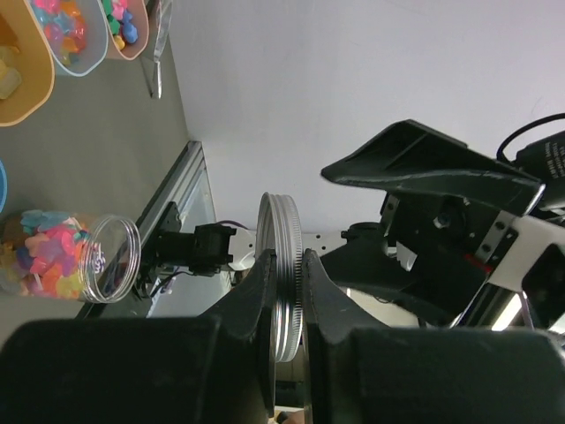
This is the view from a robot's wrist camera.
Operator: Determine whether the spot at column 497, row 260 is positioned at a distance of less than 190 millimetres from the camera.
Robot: Nope
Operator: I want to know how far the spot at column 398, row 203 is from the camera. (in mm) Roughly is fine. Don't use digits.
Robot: Two hundred eighty-four millimetres
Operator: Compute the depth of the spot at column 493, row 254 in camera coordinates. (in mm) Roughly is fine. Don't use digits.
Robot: Two hundred thirty-eight millimetres
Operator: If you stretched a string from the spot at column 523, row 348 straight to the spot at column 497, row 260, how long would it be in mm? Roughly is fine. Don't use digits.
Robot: Two hundred forty millimetres
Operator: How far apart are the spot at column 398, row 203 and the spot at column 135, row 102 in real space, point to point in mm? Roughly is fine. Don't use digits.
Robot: Four hundred forty millimetres
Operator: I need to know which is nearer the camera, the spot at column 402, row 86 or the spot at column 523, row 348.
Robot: The spot at column 523, row 348
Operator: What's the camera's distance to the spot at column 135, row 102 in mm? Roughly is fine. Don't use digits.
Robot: Five hundred thirty millimetres
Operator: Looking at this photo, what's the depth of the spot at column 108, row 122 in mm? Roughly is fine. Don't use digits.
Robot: Four hundred sixty-two millimetres
